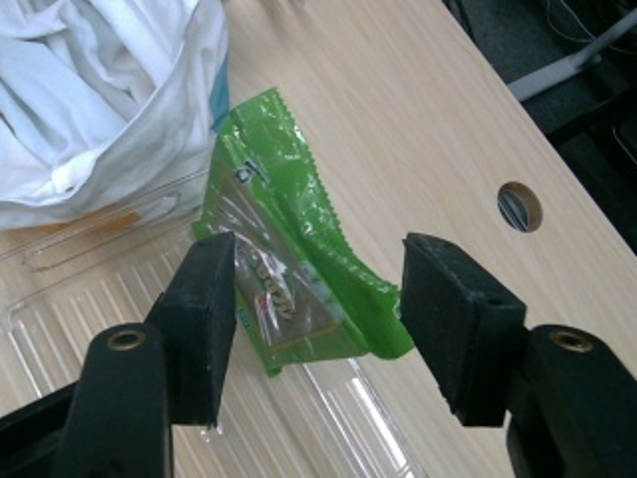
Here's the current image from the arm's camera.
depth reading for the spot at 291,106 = 35 centimeters
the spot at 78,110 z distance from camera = 28 centimeters
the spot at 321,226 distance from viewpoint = 17 centimeters
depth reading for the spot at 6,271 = 25 centimeters
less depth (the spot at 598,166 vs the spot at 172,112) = The spot at 172,112
